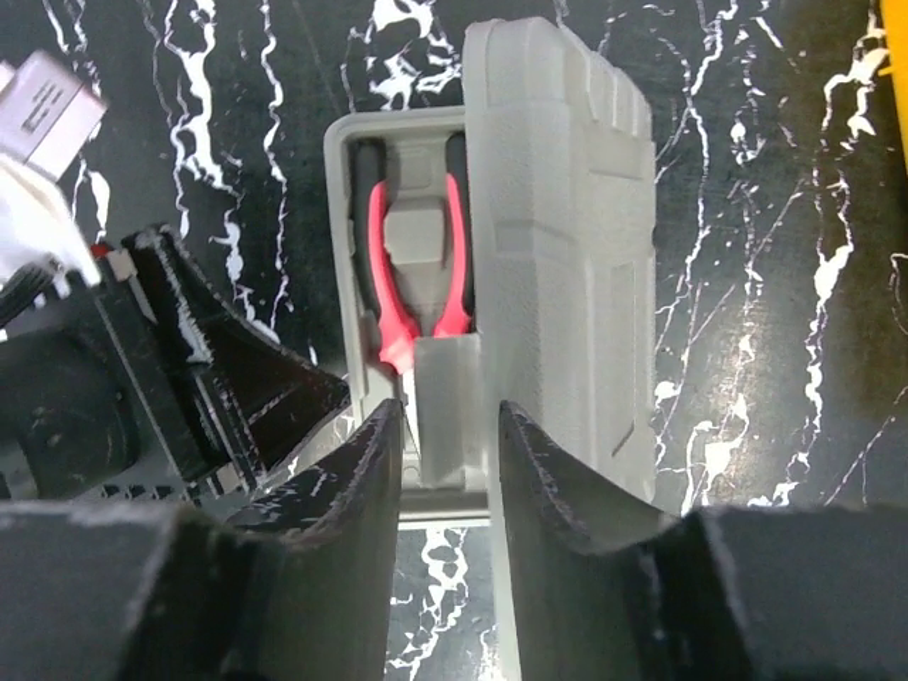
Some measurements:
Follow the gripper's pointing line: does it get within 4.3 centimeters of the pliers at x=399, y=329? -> no
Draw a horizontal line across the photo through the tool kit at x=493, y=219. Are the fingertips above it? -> No.
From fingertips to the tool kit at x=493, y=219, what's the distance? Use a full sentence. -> The tool kit at x=493, y=219 lies roughly 5 centimeters from the fingertips.
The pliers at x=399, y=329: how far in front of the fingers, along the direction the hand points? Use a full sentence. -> Counting only the direction the gripper points, the pliers at x=399, y=329 is ahead of the jaw tips by 9 centimeters.
